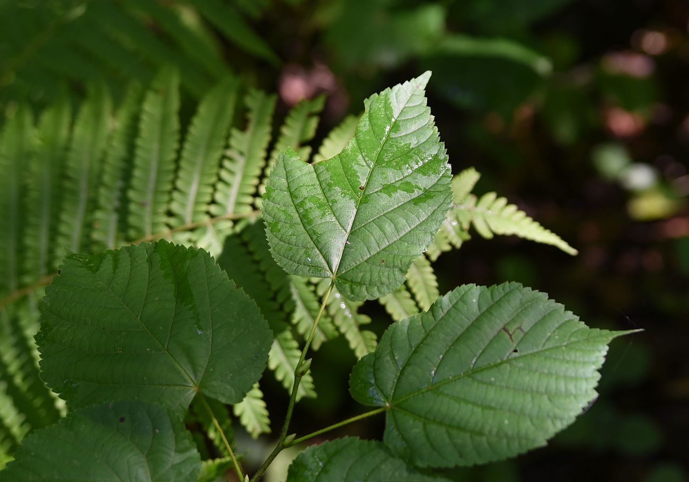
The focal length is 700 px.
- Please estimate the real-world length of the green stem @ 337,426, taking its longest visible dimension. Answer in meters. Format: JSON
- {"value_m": 0.030}
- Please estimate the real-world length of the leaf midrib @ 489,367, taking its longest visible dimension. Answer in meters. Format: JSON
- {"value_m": 0.064}
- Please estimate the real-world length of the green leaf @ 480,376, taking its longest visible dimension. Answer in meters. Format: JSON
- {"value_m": 0.074}
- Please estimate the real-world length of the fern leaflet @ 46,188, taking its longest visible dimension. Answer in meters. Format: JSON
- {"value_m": 0.083}
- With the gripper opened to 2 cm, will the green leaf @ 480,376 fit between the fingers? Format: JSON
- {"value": false}
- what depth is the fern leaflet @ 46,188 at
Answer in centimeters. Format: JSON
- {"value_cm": 32.2}
